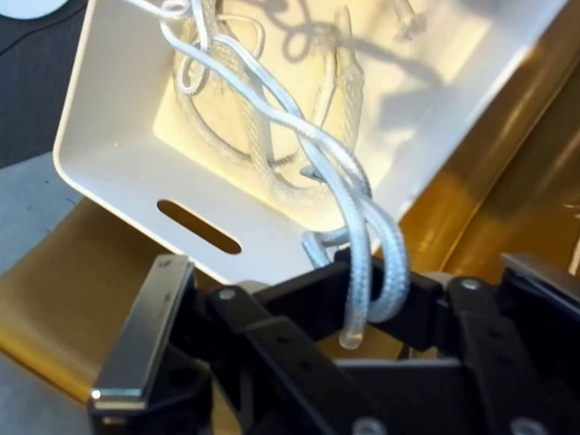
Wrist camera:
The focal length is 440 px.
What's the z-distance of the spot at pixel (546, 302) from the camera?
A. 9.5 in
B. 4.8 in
B
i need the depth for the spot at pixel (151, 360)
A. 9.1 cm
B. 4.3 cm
A
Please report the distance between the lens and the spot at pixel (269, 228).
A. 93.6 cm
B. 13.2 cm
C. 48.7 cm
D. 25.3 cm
C
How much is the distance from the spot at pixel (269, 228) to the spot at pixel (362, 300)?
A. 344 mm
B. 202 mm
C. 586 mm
A
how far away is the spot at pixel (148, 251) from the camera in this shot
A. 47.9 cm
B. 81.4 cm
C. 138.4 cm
A
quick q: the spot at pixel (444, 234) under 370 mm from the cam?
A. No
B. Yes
A
